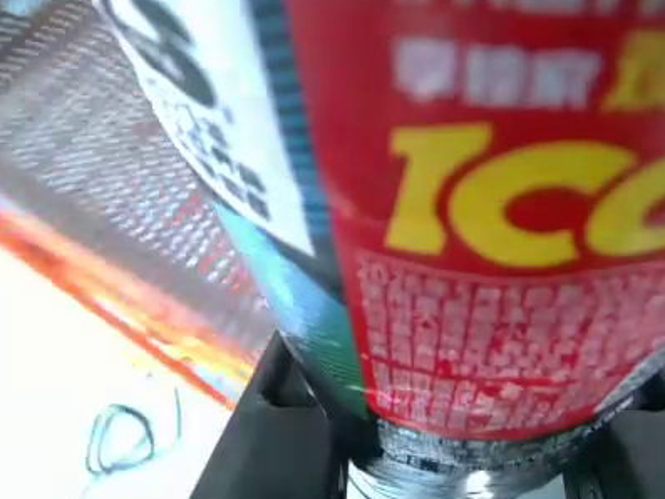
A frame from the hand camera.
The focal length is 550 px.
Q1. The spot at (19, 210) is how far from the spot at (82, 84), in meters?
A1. My estimate is 0.125 m.

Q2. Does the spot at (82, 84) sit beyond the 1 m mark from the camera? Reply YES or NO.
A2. NO

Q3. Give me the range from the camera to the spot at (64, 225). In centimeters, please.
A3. I'd estimate 46.8 cm.

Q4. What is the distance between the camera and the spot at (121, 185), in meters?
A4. I'd estimate 0.483 m.

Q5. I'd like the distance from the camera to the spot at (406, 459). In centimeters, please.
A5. That's 7.6 cm.

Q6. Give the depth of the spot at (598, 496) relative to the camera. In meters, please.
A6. The camera is 0.078 m from the spot at (598, 496).

